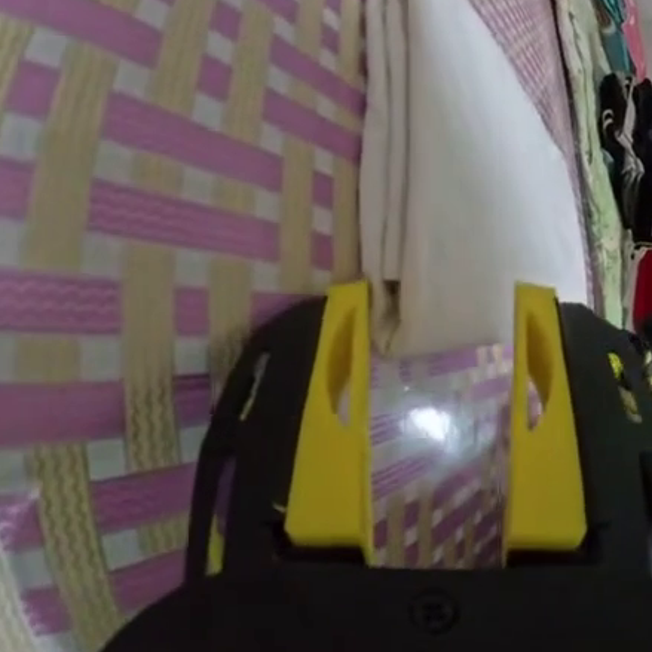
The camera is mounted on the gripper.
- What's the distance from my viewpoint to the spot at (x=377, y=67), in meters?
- Approx. 0.175 m.
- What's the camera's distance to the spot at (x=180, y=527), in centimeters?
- Approx. 11.4 cm.
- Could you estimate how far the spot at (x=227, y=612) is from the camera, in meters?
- Approx. 0.055 m.
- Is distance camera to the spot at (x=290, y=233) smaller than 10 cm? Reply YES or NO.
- NO.
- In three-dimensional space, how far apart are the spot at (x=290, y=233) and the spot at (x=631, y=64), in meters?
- Approx. 2.081 m.
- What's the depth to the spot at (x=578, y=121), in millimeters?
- Approx. 628 mm.
